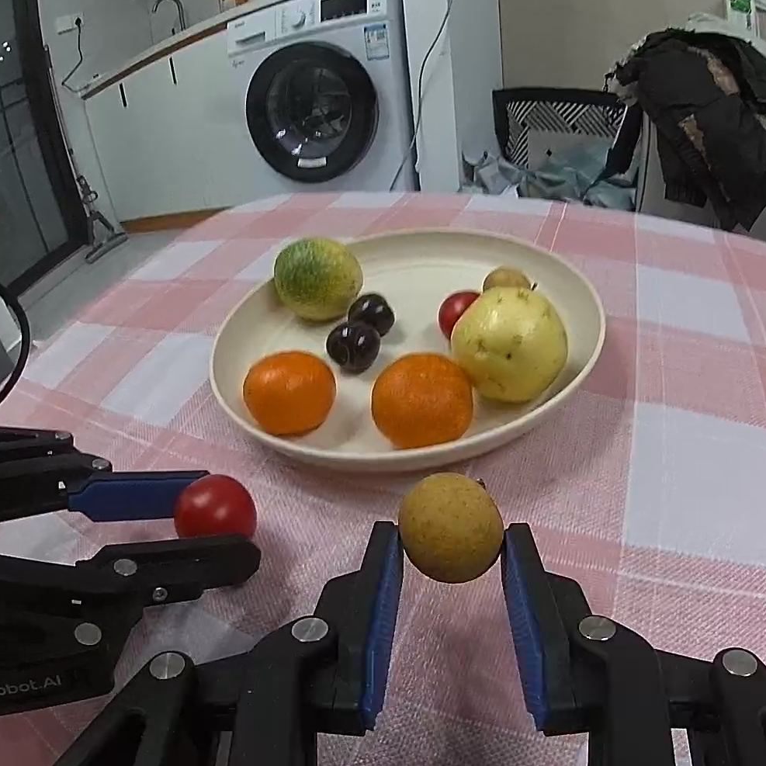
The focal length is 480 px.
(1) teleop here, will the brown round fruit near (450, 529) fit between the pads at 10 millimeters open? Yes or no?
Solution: No
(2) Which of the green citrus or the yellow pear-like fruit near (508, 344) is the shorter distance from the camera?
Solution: The yellow pear-like fruit
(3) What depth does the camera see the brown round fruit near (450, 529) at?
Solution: 106 millimeters
